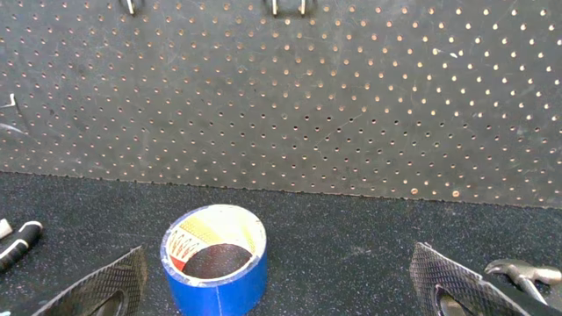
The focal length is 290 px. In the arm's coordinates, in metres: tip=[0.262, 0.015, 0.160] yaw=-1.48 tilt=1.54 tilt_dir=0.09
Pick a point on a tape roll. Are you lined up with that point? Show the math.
Tape roll: at (213, 253)
Spot straight below the gripper: below the picture
Error right in the picture: about -0.067 m
Error up in the picture: about 0.136 m
Picture right, in the arm's axes = (cos(yaw), sin(yaw)) = (cos(-1.48), sin(-1.48)) = (0.091, -0.996)
Picture up, in the arm's axes = (-sin(yaw), cos(yaw)) = (0.996, 0.091)
Move = error right * picture right + error up * picture up = -0.067 * (0.091, -0.996) + 0.136 * (0.996, 0.091) = (0.129, 0.079) m
New position = tip + move = (0.262, 0.015) + (0.129, 0.079) = (0.391, 0.094) m
Length of the move = sqrt(0.129^2 + 0.079^2) = 0.151 m
Lined up (within 0.02 m)? 0.151 >= 0.02, so no
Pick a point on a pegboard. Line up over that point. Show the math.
Pegboard: at (379, 97)
Spot straight below the gripper: below the picture
Error right in the picture: about 0.107 m
Error up in the picture: about 0.241 m
Picture right, in the arm's axes = (cos(yaw), sin(yaw)) = (cos(-1.48), sin(-1.48)) = (0.091, -0.996)
Picture up, in the arm's axes = (-sin(yaw), cos(yaw)) = (0.996, 0.091)
Move = error right * picture right + error up * picture up = 0.107 * (0.091, -0.996) + 0.241 * (0.996, 0.091) = (0.250, -0.085) m
New position = tip + move = (0.262, 0.015) + (0.250, -0.085) = (0.512, -0.070) m
Length of the move = sqrt(0.250^2 + (-0.085)^2) = 0.264 m
Lined up to begin with (within 0.02 m)? 0.264 >= 0.02, so no
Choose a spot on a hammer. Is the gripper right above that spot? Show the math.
Hammer: at (522, 272)
Spot straight below the gripper: below the picture
Error right in the picture: about 0.219 m
Error up in the picture: about 0.106 m
Picture right, in the arm's axes = (cos(yaw), sin(yaw)) = (cos(-1.48), sin(-1.48)) = (0.091, -0.996)
Picture up, in the arm's axes = (-sin(yaw), cos(yaw)) = (0.996, 0.091)
Move = error right * picture right + error up * picture up = 0.219 * (0.091, -0.996) + 0.106 * (0.996, 0.091) = (0.126, -0.208) m
New position = tip + move = (0.262, 0.015) + (0.126, -0.208) = (0.388, -0.193) m
Length of the move = sqrt(0.126^2 + (-0.208)^2) = 0.243 m
Lined up (within 0.02 m)? 0.243 >= 0.02, so no
